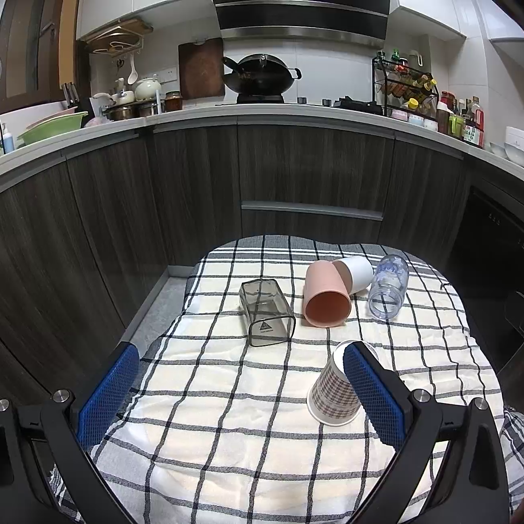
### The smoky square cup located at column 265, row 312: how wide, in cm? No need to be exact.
7cm.

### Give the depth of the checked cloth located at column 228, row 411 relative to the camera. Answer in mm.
269mm.

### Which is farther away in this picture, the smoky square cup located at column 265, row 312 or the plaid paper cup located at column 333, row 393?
The smoky square cup.

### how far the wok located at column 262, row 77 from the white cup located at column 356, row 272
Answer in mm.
910mm.

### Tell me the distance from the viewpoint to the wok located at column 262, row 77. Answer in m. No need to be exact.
0.79m.

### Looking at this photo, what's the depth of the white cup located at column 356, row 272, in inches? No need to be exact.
16in.

